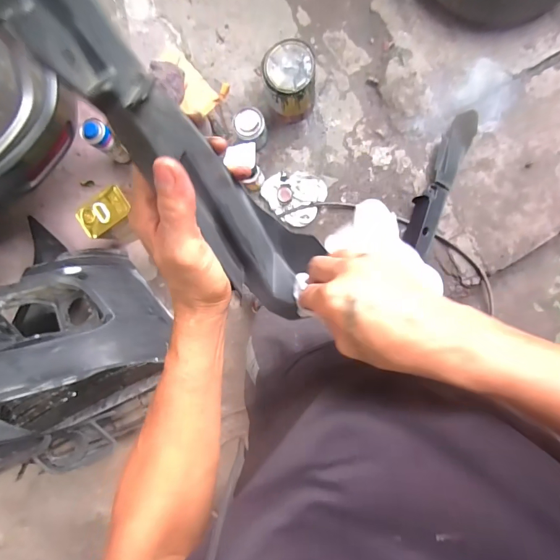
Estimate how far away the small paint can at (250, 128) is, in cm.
123.0
